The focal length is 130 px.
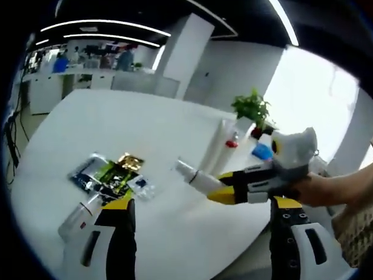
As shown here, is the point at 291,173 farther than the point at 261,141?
No

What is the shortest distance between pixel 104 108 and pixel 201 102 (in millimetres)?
2935

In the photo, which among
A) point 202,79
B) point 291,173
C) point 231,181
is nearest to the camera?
point 291,173

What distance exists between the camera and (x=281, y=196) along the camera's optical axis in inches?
5.47

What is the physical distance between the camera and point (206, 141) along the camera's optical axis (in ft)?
1.958

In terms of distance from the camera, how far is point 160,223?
202 millimetres

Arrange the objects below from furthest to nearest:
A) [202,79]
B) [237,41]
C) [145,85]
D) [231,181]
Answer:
[202,79] → [237,41] → [145,85] → [231,181]

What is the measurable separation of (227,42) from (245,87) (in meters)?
1.483

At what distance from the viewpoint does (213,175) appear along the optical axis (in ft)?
1.126

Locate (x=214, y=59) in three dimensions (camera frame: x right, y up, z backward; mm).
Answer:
(685, 2114, -2833)

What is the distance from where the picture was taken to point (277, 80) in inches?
69.57

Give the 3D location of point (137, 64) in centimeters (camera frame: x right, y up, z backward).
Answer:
(-216.0, 318.8, -448.3)

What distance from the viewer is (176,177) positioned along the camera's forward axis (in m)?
0.328

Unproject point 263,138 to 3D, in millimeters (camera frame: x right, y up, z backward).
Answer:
(441, 12, -649)

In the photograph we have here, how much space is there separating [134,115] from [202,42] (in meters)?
2.721

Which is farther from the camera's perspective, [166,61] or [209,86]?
[209,86]

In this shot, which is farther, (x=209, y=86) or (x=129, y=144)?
(x=209, y=86)

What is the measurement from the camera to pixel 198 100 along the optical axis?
10.880 ft

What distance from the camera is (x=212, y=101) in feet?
9.757

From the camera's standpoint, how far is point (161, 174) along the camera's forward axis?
32.1 centimetres

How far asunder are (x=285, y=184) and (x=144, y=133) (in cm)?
46.1

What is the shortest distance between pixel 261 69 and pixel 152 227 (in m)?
2.867

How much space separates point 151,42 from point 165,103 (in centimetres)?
513.4
